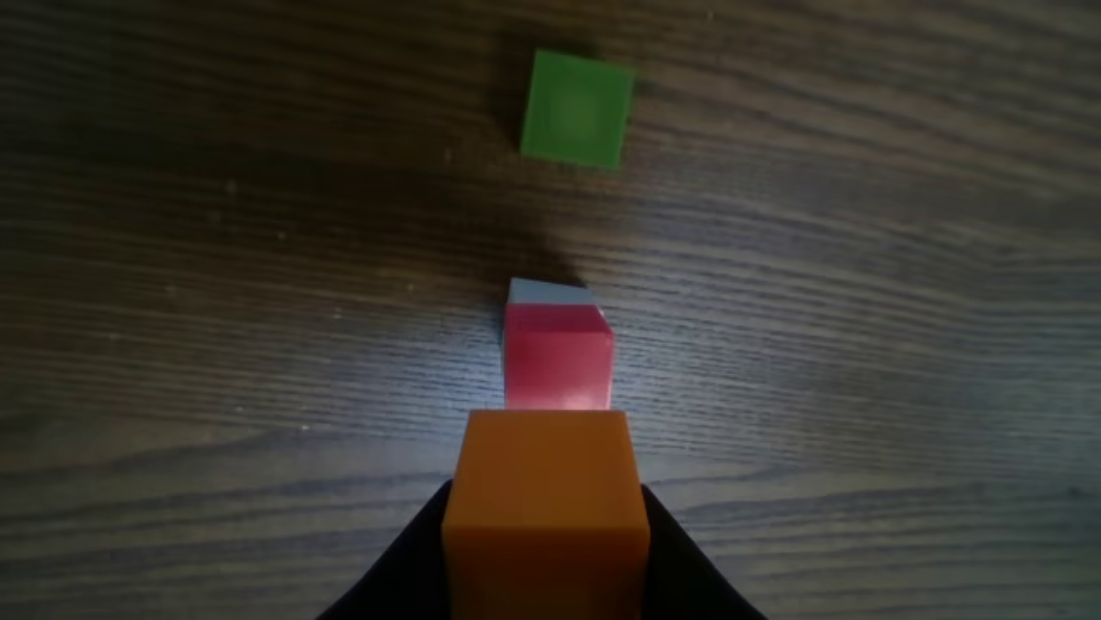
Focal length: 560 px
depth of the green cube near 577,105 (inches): 5.6
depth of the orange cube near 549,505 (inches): 2.8
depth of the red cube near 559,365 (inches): 5.4
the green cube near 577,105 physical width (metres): 0.026
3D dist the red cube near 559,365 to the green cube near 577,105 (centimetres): 6.7
